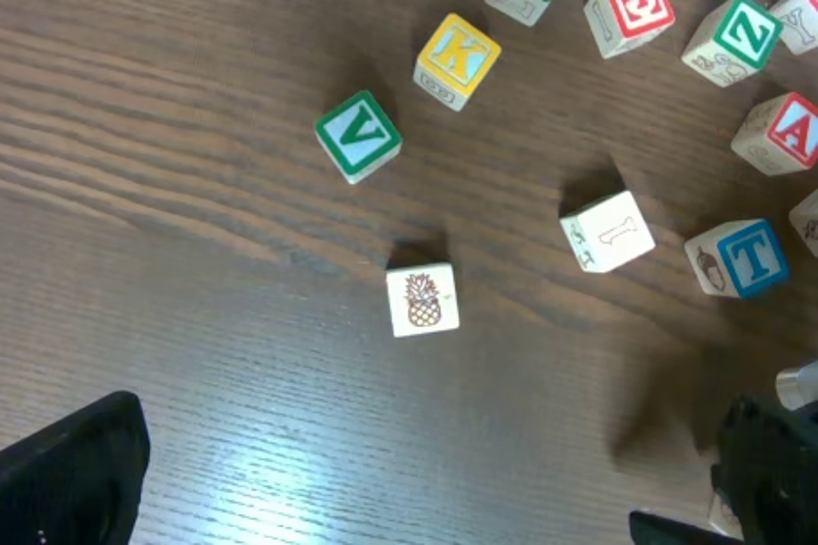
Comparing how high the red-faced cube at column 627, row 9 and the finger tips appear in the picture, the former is higher.
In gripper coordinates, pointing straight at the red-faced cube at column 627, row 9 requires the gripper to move up.
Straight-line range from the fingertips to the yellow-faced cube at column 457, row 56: 21.1 cm.
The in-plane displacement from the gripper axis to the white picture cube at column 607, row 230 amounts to 8.5 cm right and 5.4 cm down.
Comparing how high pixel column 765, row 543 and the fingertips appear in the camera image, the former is lower.
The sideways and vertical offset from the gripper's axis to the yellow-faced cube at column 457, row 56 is 1.4 cm right and 2.0 cm up.
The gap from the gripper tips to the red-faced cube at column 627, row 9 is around 25.4 cm.
